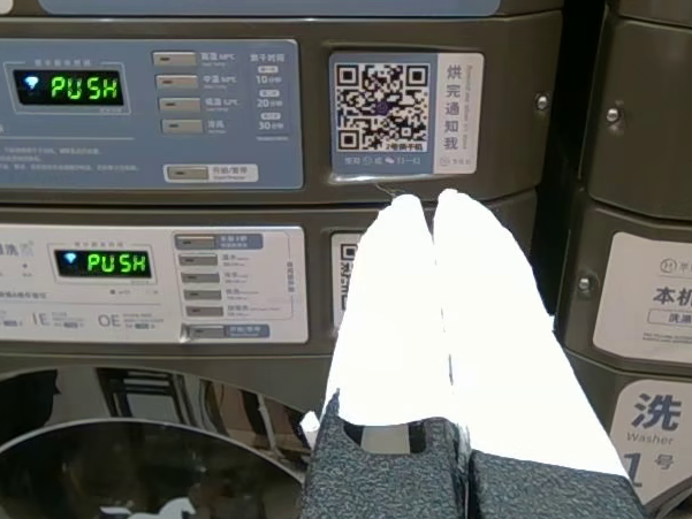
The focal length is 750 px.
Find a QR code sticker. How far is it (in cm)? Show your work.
Pixel: (383, 101)
Edge pixels: (335, 107), (430, 107)
Size in the image = 430 - 335 = 95 px
Real size ≈ 6.2 cm
Distance = focal length * real size / size in the image = 750 * 6.2 / 95 = 48.9 cm
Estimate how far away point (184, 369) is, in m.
0.602
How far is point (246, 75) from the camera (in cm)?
47.9
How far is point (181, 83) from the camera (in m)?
0.481
